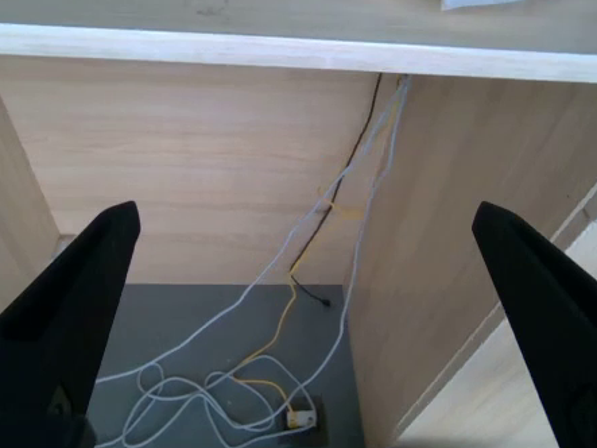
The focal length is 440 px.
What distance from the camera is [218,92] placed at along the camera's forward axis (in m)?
0.829

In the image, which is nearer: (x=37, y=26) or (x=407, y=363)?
(x=37, y=26)

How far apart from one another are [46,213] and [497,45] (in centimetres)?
100.0

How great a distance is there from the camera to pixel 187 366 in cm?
108.6

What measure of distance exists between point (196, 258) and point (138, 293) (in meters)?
0.196

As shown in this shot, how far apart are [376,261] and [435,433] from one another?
0.344 meters

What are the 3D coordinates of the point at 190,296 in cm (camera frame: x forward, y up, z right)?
(120.8, -19.6, -29.0)

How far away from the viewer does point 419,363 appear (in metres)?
0.752

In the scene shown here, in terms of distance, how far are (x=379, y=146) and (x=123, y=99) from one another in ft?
1.626

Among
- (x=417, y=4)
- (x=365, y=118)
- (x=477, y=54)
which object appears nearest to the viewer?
(x=477, y=54)

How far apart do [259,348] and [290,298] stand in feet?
0.542

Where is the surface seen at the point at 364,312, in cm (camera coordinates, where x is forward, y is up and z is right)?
(104.8, -20.4, 15.1)

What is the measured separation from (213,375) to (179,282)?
11.04 inches

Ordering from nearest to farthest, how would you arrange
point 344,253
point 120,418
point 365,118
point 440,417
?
point 440,417 < point 365,118 < point 120,418 < point 344,253

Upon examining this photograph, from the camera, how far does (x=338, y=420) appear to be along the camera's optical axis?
3.427 ft

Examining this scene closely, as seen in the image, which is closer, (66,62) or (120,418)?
(66,62)

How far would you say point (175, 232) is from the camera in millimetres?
1086

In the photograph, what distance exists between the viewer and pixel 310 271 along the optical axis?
3.987 feet

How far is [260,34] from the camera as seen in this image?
245 mm

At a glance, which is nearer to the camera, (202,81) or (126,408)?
(202,81)

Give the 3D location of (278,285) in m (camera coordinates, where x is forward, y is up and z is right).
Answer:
(1.250, -0.171, -0.056)

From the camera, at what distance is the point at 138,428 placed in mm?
991

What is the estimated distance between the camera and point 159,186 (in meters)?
0.980
